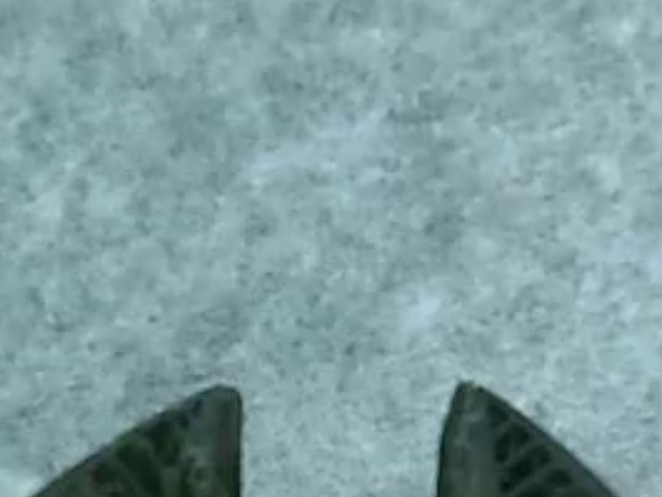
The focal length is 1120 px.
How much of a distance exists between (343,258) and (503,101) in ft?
0.091

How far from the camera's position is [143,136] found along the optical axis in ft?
0.454

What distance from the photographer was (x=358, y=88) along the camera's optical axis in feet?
0.444

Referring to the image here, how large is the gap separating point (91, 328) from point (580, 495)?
0.068 meters

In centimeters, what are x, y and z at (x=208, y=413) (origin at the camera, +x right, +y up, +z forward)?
(-1.3, -1.8, 12.1)

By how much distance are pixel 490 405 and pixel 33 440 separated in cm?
6.3

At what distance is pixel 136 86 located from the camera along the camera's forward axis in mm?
137

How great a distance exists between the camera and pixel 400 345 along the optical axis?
0.145 m

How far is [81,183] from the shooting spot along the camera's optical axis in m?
0.141

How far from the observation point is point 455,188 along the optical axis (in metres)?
0.139

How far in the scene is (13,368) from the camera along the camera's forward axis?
14.8 cm

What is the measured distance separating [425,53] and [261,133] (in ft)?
0.073

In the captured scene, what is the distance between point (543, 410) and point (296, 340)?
0.109 ft

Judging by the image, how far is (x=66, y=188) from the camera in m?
0.141

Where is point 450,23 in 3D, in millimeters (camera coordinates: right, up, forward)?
(14, 27, 132)

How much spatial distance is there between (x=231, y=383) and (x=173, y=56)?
0.043 metres

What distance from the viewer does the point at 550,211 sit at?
0.139 metres

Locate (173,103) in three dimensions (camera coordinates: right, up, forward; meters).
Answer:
(-0.019, 0.018, 0.137)
